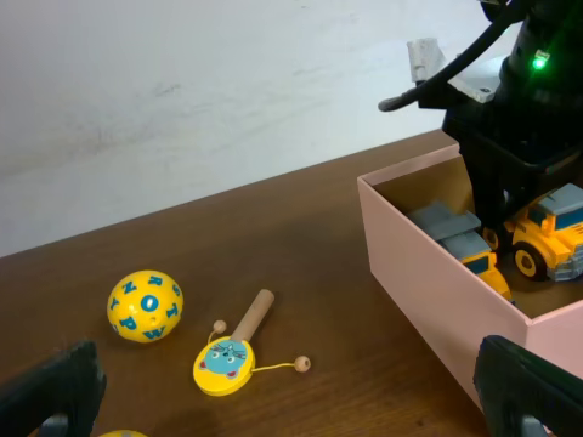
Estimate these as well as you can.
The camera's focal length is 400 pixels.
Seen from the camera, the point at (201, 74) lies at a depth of 544 mm.
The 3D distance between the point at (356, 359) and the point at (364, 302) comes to 62 mm.
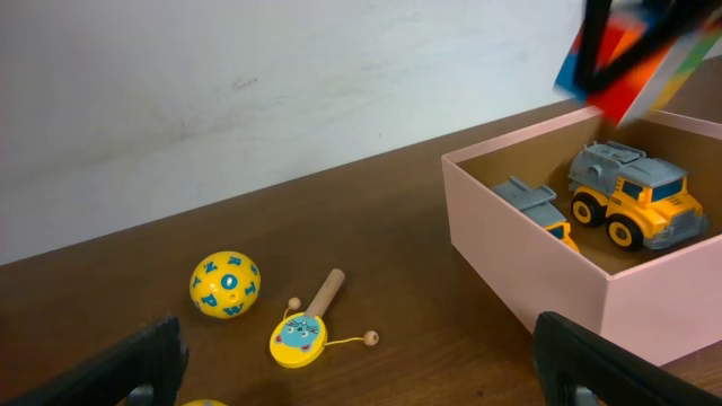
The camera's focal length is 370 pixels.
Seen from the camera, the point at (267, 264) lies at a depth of 429 mm.
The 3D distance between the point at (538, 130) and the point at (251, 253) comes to 352 mm.
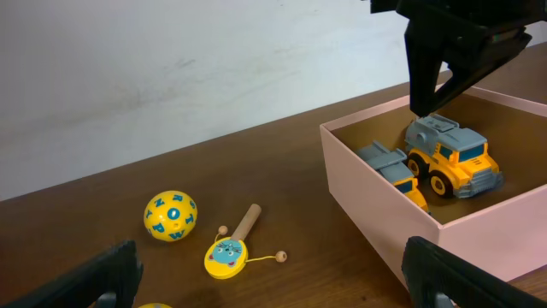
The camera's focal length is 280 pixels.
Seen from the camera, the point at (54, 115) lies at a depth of 536 mm.
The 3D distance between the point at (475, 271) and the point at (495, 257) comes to 182 mm.
